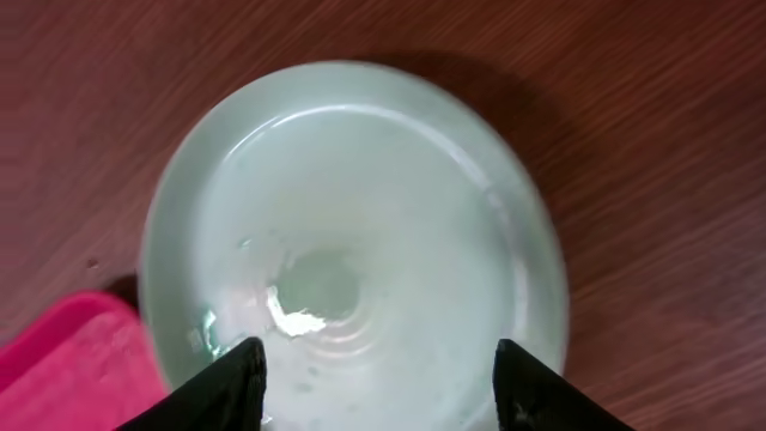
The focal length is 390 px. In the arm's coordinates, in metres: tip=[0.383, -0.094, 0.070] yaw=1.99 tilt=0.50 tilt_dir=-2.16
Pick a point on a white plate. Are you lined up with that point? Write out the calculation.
White plate: pixel (347, 208)
Where the gripper would land: (427, 295)
Error right in the image ≈ -0.038 m
Error up in the image ≈ 0.035 m
Image right, in the arm's axes = (cos(yaw), sin(yaw)) = (cos(1.99), sin(1.99)) = (-0.407, 0.913)
Image up, in the arm's axes = (-sin(yaw), cos(yaw)) = (-0.913, -0.407)
Move = error right × image right + error up × image up = -0.038 × (-0.407, 0.913) + 0.035 × (-0.913, -0.407) = (-0.016, -0.049) m
Goal = tip + move = (0.383, -0.094) + (-0.016, -0.049) = (0.367, -0.143) m
Length of the move = √((-0.016)² + (-0.049)²) = 0.052 m
Lined up (within 0.02 m)? 0.052 ≥ 0.02, so no
